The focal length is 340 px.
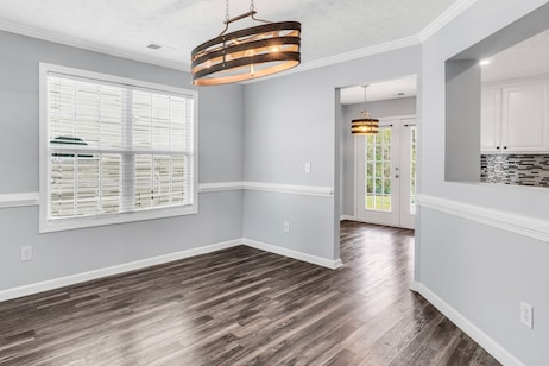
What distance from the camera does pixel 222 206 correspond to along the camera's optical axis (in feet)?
16.8

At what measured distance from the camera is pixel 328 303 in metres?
3.24

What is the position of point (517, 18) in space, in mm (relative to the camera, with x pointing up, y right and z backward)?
(1018, 1504, -1967)

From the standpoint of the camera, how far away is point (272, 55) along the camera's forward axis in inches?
78.1

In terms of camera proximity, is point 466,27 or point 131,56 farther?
point 131,56

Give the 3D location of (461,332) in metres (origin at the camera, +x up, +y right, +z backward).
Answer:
(-1.16, 1.46, -2.64)

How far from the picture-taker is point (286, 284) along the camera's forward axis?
147 inches

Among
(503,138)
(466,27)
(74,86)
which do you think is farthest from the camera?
(503,138)

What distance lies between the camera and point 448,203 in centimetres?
288

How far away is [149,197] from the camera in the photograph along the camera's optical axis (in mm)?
4360

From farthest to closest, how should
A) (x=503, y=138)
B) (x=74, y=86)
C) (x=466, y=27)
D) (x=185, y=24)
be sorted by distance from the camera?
(x=503, y=138) > (x=74, y=86) > (x=185, y=24) > (x=466, y=27)

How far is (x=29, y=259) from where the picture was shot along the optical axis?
3.47 metres

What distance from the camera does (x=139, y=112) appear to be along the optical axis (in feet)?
13.8

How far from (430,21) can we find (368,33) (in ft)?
1.92

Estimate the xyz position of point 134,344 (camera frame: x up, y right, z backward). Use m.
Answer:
(-1.17, -1.02, -2.59)

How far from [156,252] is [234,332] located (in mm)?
2102

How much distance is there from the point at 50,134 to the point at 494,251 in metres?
4.13

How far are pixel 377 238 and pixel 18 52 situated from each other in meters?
5.42

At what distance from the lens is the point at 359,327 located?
277cm

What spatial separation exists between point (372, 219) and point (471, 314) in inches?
181

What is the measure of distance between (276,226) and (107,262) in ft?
7.10

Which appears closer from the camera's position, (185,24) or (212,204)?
(185,24)

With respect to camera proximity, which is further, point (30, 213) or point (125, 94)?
point (125, 94)
